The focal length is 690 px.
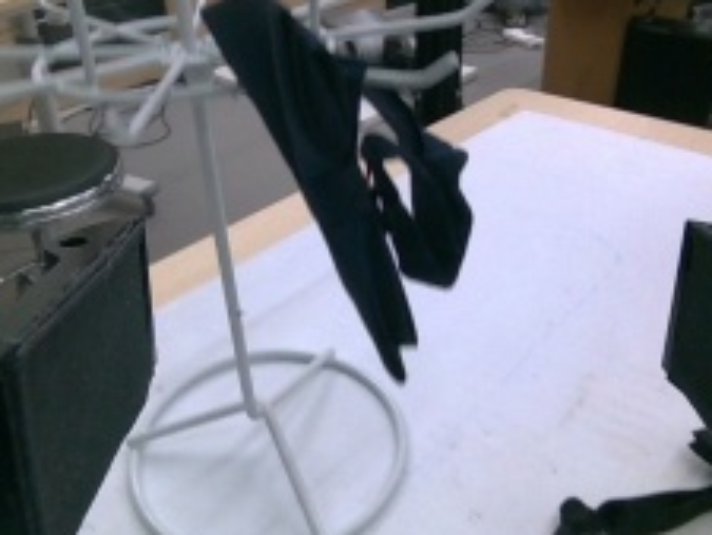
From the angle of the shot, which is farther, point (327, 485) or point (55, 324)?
point (327, 485)

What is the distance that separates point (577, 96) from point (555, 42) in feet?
0.643

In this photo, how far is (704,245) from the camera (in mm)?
95

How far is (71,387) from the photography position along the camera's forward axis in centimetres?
7.5

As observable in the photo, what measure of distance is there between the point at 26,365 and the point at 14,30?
1.974 m

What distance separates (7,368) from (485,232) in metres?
0.467

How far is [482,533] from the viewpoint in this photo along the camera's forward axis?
0.306 metres

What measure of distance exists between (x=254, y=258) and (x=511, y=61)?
254.0 cm

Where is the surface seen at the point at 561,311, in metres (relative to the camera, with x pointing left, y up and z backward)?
(-0.127, -0.027, -0.431)

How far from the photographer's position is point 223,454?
13.59 inches

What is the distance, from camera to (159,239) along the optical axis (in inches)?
69.19

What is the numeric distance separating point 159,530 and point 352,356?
143 mm

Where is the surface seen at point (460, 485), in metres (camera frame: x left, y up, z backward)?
(-0.048, -0.101, -0.326)

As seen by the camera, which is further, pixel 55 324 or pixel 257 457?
pixel 257 457

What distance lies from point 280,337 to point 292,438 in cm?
8.0

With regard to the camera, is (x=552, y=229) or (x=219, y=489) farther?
(x=552, y=229)

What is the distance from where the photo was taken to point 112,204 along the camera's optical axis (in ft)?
6.013

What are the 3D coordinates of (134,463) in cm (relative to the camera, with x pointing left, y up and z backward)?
(10.7, -9.5, -33.6)

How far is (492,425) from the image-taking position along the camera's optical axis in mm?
356

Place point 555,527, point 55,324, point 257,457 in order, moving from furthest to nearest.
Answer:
point 257,457 > point 555,527 > point 55,324

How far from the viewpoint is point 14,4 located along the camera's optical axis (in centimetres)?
128.5

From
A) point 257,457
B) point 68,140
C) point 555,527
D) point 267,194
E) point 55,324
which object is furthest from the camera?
point 267,194

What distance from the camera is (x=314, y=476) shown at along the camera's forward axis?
0.333 metres
